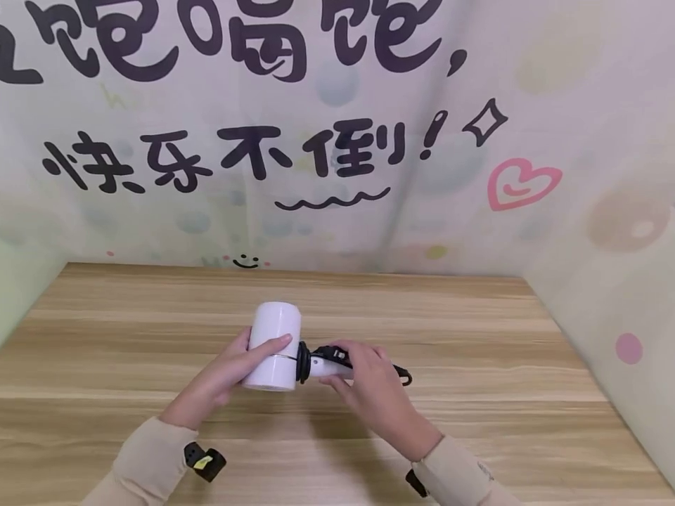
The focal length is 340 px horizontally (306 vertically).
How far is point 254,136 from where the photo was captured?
1.617 ft

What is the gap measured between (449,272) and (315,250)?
344 millimetres

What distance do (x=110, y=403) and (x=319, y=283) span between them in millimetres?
416

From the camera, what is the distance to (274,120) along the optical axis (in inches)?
18.71

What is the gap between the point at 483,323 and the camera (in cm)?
68.9

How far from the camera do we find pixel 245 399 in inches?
19.98

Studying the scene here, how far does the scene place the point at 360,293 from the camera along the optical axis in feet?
2.30

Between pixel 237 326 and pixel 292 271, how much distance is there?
0.574 feet

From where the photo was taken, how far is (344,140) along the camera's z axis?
0.50m

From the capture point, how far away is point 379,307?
2.225 ft

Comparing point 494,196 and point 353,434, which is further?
point 494,196

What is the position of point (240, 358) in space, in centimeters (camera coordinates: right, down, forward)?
(-11.2, 13.6, 38.1)

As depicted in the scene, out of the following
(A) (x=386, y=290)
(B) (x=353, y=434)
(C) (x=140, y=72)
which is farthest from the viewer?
(A) (x=386, y=290)

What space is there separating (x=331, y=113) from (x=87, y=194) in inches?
16.83

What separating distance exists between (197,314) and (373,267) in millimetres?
384

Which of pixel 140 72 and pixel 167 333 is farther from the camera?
pixel 167 333

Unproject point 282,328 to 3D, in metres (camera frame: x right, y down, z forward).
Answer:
(-0.073, 0.109, 0.438)

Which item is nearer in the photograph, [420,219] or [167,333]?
[167,333]

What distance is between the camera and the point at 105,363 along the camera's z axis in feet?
1.72

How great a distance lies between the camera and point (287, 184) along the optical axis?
55.6 centimetres

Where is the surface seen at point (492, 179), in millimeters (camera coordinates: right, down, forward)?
(274, -144, 624)

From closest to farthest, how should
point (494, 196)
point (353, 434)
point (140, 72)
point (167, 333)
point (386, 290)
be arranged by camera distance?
point (140, 72), point (353, 434), point (167, 333), point (494, 196), point (386, 290)

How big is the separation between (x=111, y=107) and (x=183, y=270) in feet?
1.21
